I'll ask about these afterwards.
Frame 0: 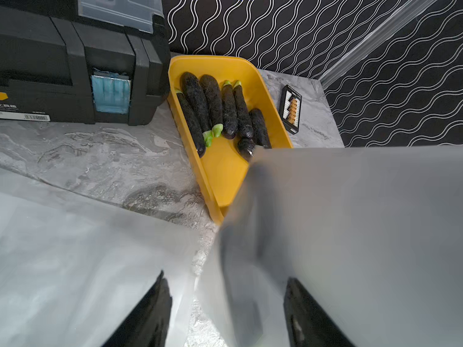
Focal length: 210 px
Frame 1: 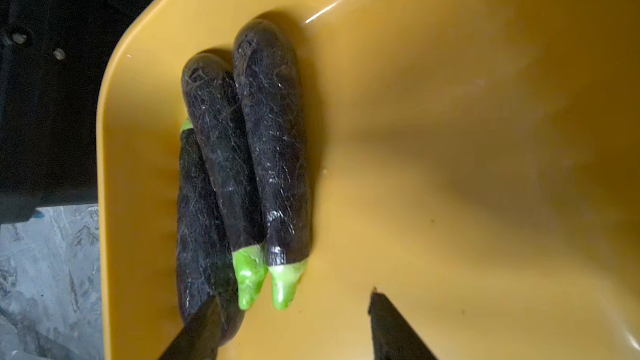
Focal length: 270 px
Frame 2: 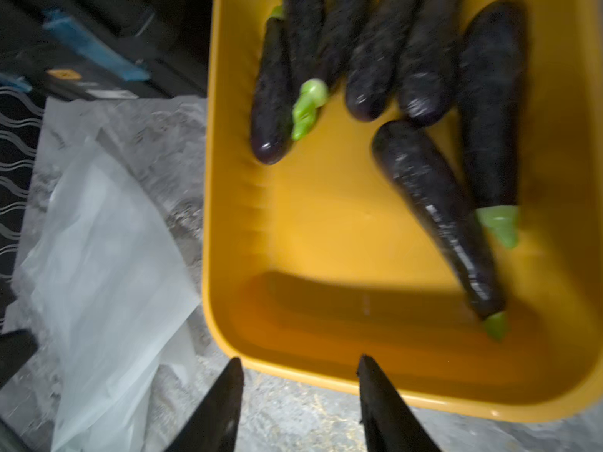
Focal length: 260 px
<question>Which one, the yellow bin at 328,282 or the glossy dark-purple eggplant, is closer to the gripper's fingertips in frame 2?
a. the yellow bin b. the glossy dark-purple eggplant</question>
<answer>a</answer>
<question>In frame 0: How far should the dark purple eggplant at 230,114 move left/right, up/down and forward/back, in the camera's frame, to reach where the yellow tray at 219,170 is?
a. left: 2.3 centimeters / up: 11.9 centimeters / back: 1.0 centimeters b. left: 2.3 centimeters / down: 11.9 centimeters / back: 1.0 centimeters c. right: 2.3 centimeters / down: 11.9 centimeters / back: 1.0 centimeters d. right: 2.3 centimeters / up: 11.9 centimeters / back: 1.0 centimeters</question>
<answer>b</answer>
